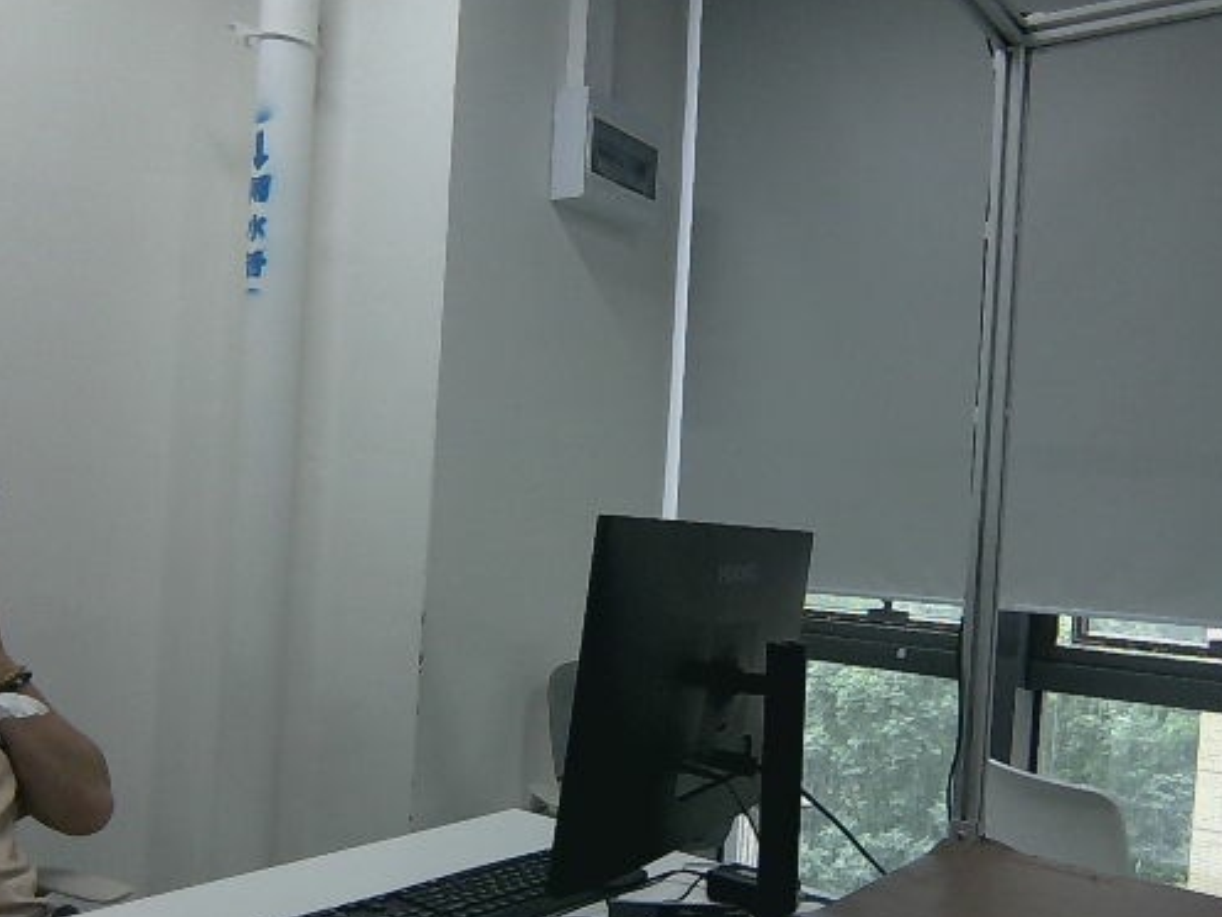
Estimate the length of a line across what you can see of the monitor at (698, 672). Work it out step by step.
Real size ≈ 31.5 cm
Opposite edges: (677, 848), (716, 523)
Size in the image = √((716 − 677)² + (848 − 523)²) = 327 px
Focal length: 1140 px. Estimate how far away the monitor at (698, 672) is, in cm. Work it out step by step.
Distance = focal length × real size / size in the image = 1140 × 31.5 / 327 = 109.8 cm
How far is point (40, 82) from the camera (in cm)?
221.3
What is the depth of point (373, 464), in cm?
231.8
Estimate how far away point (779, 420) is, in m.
2.863
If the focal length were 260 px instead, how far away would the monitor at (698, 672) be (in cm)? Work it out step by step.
Distance = focal length × real size / size in the image = 260 × 31.5 / 327 = 25.0 cm
